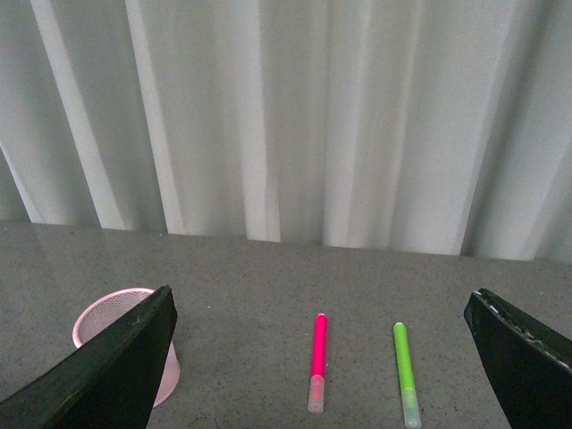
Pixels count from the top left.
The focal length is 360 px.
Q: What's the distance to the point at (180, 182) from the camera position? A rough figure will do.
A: 24 in
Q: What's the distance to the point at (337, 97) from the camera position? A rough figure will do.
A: 21 in
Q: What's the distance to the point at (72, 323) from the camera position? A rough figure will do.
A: 19 in
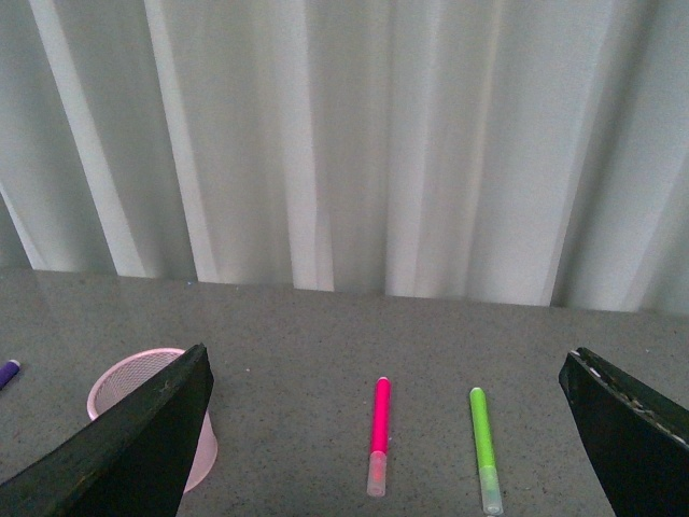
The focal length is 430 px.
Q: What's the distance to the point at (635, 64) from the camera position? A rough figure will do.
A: 19 in
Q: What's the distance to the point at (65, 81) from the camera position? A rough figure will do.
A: 21 in
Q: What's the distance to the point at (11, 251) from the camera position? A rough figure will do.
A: 29 in
